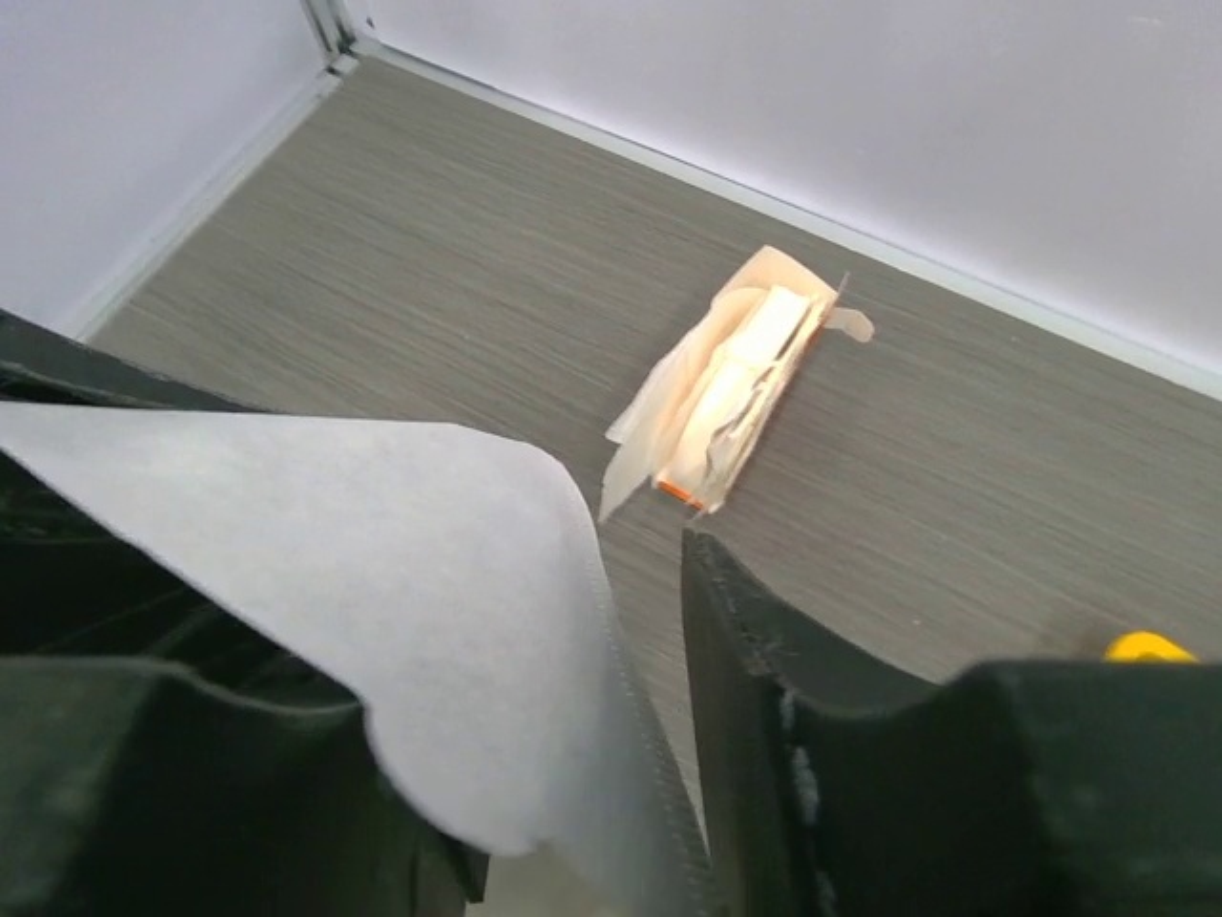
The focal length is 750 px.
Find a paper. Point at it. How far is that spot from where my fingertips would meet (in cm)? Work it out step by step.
Where the fingertips would meet: pixel (599, 548), depth: about 14.9 cm
Paper: pixel (690, 430), depth: about 48.5 cm
Forward = object depth - fingertip depth = 48.5 - 14.9 = 33.6 cm
Right of the fingertips: about 5.2 cm
Down from the fingertips: about -3.5 cm
Straight-line distance = sqrt(forward^2 + right^2 + down^2) = sqrt(33.6^2 + 5.2^2 + (-3.5)^2) = 34.2 cm
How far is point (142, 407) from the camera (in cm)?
10.6
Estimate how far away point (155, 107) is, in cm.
65.8
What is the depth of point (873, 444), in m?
0.550
